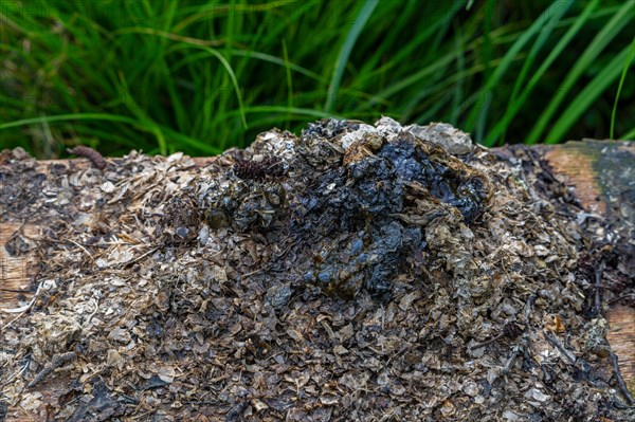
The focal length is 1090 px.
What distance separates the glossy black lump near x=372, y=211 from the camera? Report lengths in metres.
about 0.366 metres

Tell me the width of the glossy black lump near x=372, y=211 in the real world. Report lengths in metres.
about 0.043 metres

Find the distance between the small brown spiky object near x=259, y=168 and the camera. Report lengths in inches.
about 15.1 inches

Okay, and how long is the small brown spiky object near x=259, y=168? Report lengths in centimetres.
about 1.8 centimetres

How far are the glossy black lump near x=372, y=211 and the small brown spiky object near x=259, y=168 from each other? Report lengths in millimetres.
about 45 millimetres

